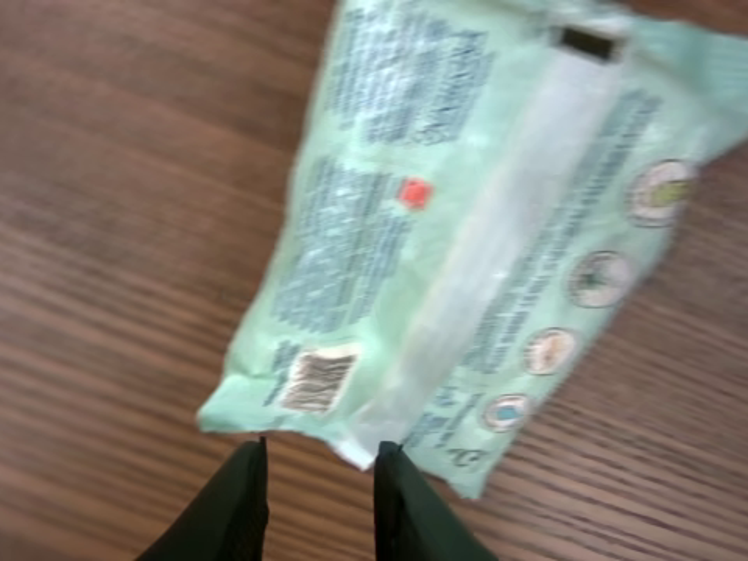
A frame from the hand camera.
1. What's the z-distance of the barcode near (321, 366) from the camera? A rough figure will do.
About 13 centimetres.
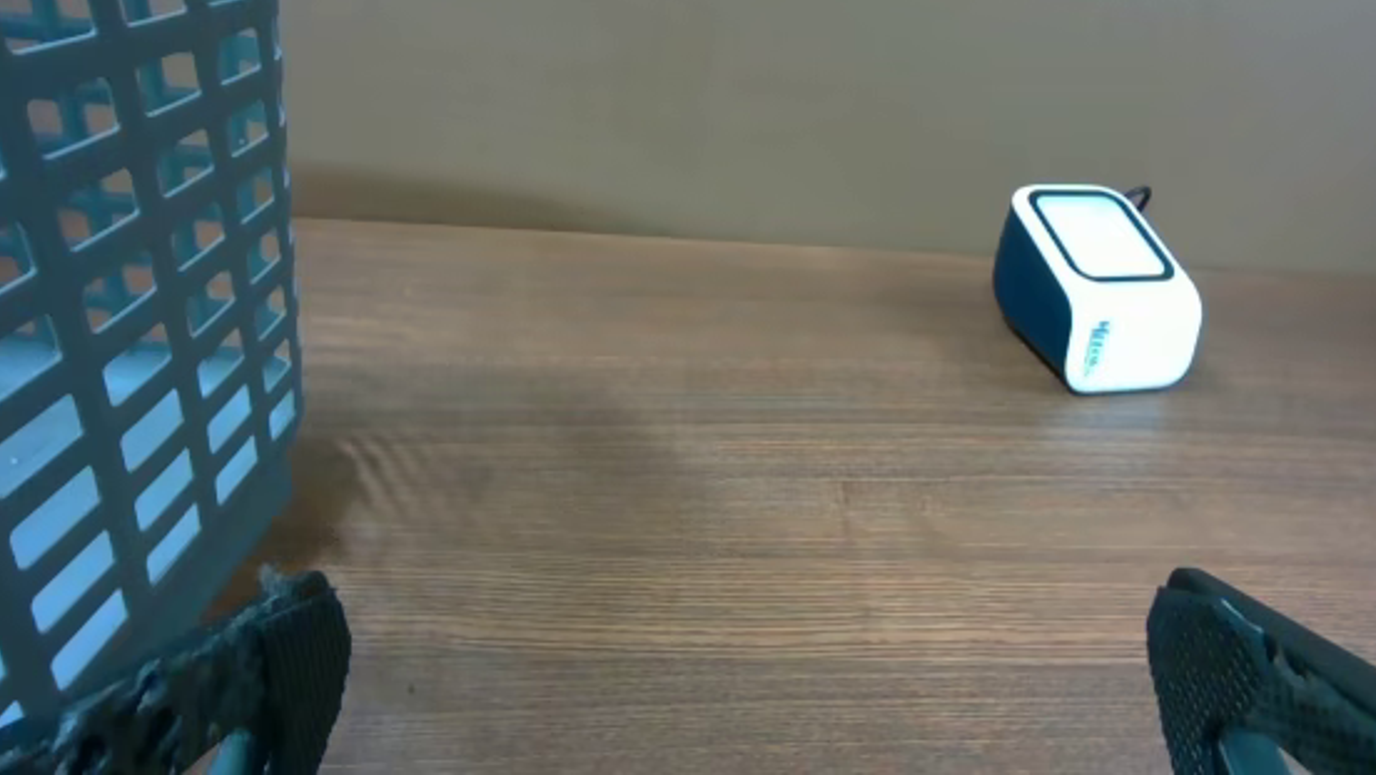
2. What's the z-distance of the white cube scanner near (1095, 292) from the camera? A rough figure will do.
About 46 centimetres.
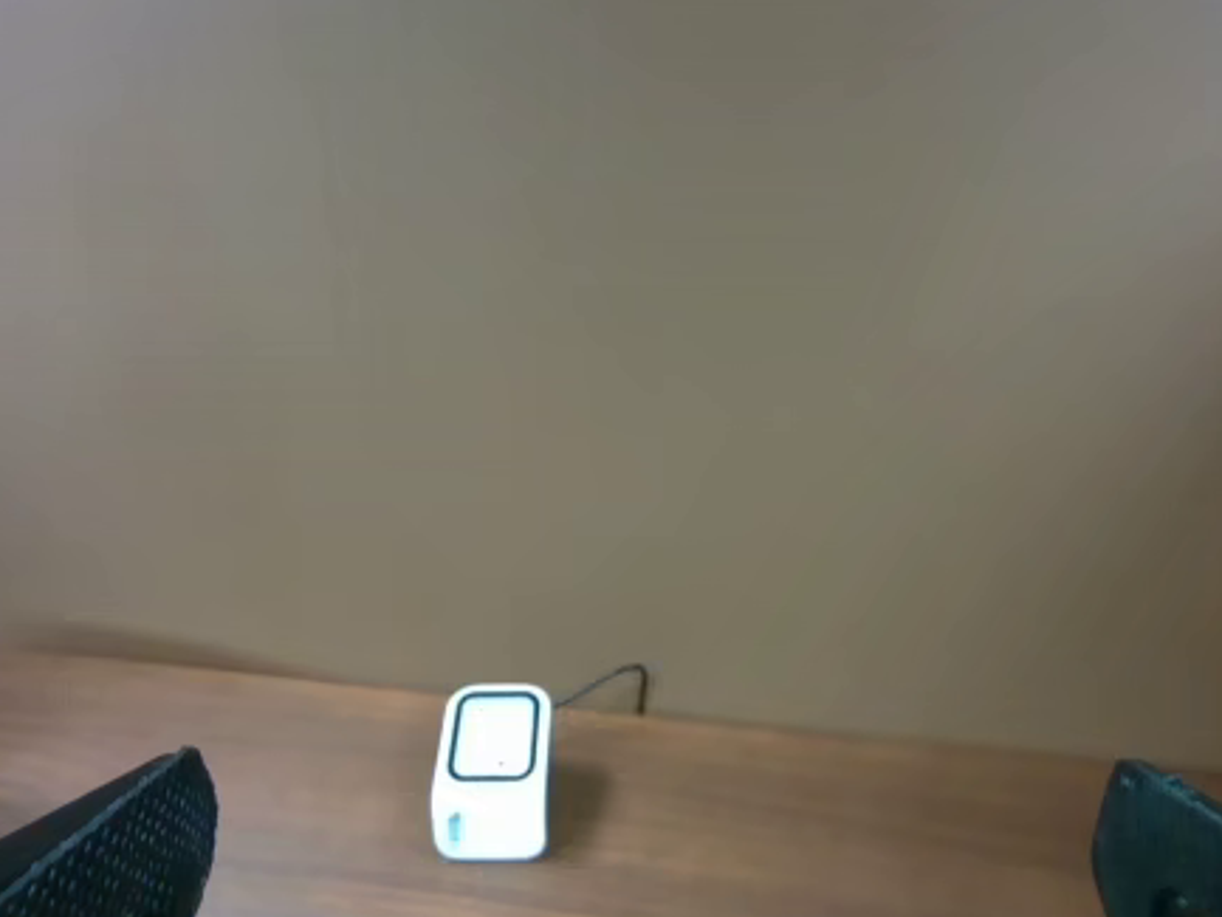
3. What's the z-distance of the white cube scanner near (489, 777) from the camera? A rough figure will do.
About 73 centimetres.
